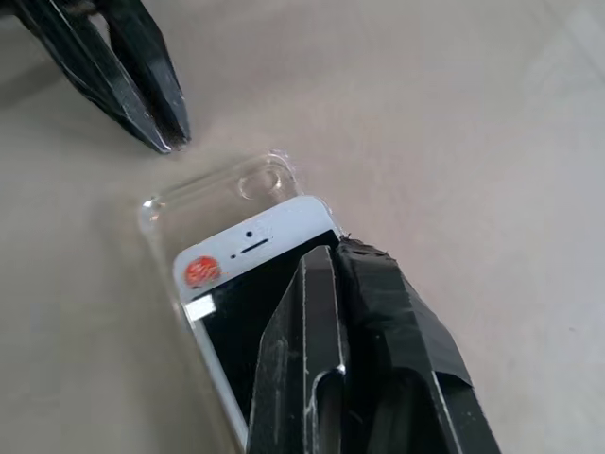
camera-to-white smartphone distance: 4.7 inches
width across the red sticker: 0.5 inches
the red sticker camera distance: 4.7 inches
